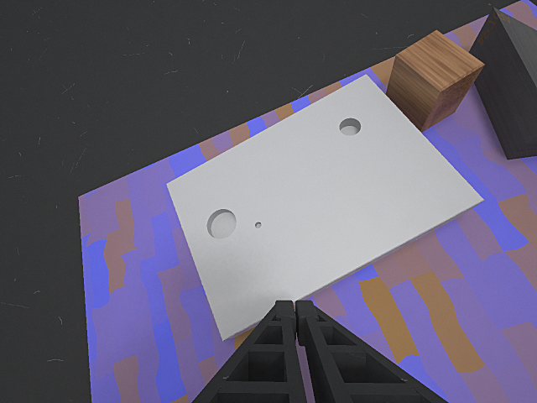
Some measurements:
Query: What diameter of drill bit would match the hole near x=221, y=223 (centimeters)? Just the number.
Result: 2
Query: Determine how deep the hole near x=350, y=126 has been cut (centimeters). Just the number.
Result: 1
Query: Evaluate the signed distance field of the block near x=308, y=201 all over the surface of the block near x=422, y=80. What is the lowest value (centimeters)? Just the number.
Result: 1
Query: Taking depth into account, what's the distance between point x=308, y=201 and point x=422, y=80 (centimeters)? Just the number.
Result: 10
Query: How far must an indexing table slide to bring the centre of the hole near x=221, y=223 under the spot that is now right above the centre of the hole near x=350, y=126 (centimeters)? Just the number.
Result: 11
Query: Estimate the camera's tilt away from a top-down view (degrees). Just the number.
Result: 24
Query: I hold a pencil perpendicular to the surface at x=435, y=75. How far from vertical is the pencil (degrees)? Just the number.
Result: 0
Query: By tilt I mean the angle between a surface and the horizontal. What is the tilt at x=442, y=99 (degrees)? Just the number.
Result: 90
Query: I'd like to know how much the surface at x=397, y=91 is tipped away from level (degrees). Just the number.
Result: 90
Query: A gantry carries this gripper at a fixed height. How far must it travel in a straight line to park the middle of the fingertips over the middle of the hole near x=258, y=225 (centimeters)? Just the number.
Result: 6
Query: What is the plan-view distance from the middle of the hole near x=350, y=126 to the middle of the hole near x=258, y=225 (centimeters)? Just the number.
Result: 9
